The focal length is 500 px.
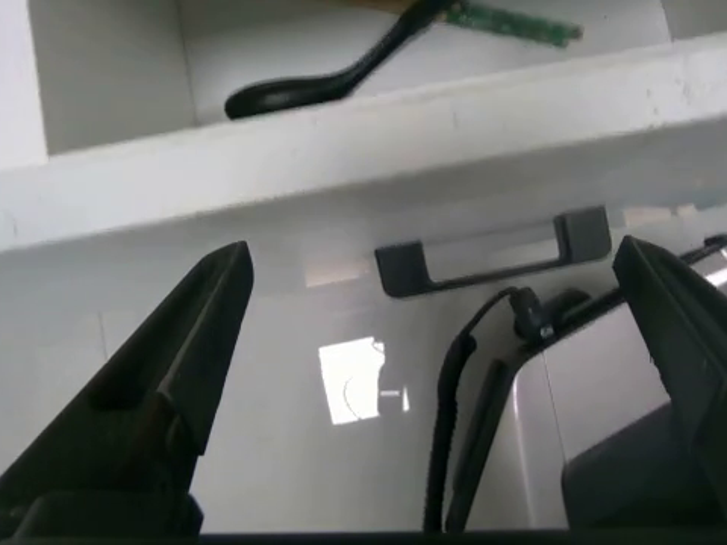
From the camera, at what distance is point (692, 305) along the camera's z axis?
0.316 ft

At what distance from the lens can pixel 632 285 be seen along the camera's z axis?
0.117m

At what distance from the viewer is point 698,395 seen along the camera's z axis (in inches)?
3.52

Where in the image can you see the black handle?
(580,236)

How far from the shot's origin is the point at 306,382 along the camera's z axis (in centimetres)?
71.9

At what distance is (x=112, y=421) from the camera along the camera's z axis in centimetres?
8.0
